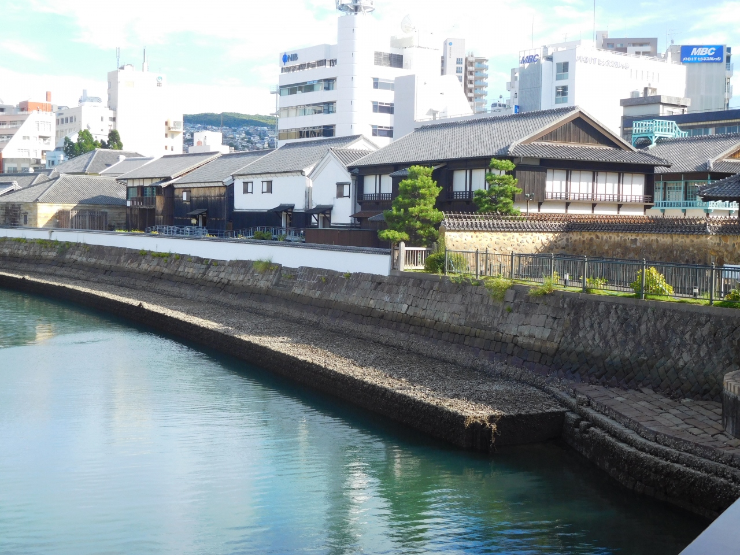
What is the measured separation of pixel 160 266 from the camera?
37.5 m

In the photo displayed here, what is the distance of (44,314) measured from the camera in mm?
32375

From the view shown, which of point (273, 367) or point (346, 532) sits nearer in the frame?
point (346, 532)

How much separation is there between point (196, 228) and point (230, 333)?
3092cm

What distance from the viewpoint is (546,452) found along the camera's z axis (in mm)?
14133

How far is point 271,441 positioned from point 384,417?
2.69m

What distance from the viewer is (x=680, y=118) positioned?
58688 millimetres

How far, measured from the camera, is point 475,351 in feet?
64.6

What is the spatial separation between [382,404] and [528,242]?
42.1 ft

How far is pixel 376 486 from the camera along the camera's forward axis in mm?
12953

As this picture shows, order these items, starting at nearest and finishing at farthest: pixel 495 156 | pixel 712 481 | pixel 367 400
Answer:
pixel 712 481 < pixel 367 400 < pixel 495 156

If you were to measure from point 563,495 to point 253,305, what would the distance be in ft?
63.9

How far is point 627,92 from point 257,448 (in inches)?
2537

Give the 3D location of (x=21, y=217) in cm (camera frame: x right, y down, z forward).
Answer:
(-2888, -500, 5891)

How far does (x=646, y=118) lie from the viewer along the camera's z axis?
6209cm

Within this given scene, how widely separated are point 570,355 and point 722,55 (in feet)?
235

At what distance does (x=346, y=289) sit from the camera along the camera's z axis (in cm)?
2539

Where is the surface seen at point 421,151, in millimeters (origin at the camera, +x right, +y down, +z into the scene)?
(2591, -6367, 36031)

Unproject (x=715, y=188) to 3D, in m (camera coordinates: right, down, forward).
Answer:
(10.53, -2.70, 21.69)

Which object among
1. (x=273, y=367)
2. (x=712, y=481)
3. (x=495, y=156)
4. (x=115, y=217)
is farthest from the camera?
(x=115, y=217)

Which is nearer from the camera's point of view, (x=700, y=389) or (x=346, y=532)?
(x=346, y=532)

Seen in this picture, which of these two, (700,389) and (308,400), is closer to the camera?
(700,389)

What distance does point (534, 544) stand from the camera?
35.2 ft
